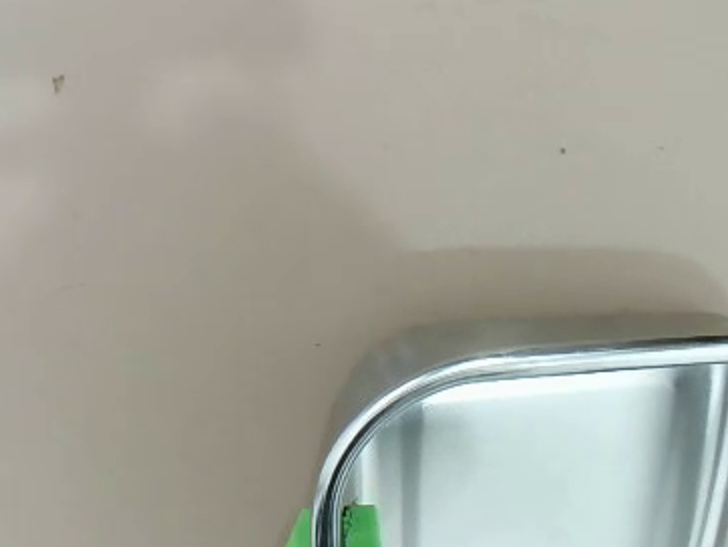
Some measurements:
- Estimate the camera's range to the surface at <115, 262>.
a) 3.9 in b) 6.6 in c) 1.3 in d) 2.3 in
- b
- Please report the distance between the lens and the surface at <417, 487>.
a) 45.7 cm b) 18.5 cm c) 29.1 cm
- b
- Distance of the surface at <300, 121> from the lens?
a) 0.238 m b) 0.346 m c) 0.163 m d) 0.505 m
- c
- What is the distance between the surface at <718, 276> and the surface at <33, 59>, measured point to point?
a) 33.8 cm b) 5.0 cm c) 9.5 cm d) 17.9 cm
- d
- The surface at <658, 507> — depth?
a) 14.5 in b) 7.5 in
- b
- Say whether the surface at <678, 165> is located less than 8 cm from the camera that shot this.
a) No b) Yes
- a
